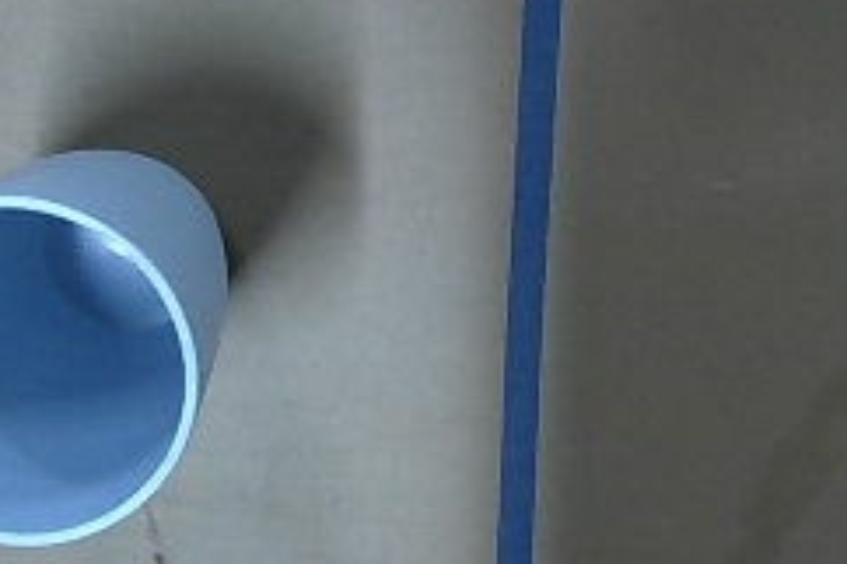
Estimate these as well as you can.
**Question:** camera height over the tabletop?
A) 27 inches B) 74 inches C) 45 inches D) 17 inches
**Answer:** D

